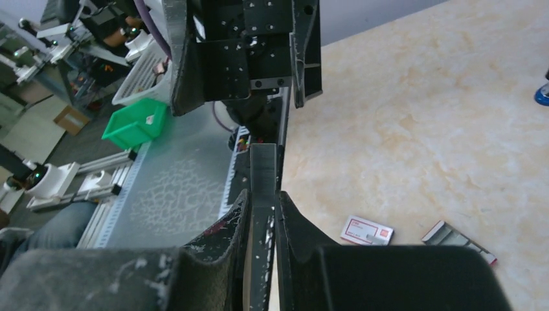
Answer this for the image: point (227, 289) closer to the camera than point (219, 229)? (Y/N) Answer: Y
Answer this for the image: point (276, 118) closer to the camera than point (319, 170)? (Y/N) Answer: N
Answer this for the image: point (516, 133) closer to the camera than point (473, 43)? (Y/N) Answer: Y
